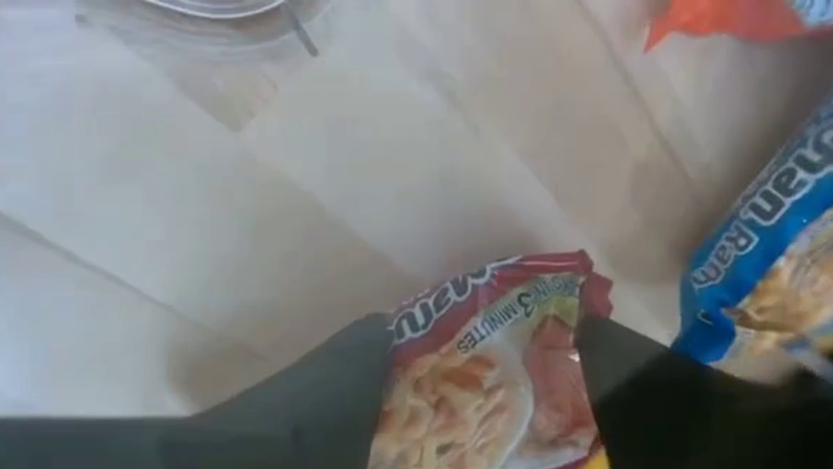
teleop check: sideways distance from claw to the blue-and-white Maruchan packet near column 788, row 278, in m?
0.090 right

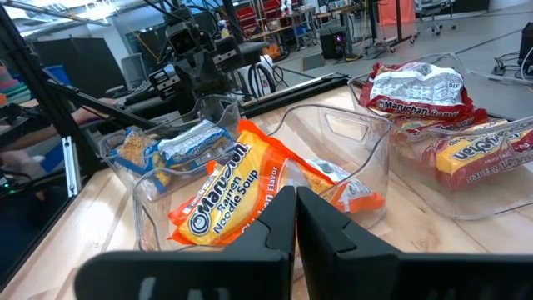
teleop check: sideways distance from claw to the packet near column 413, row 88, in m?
0.197 right

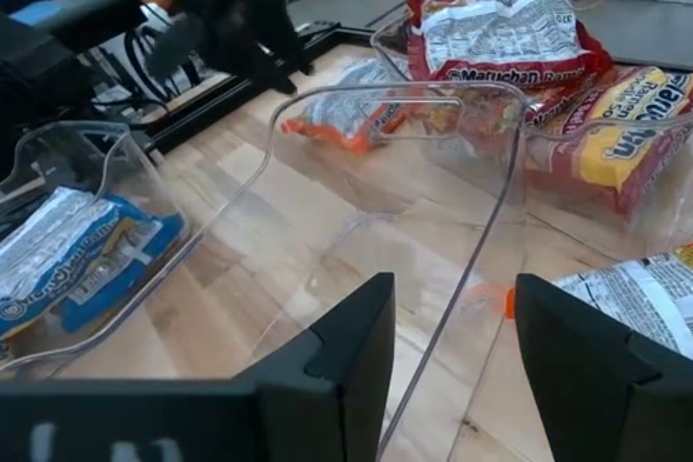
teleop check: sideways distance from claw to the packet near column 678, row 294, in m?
0.116 right

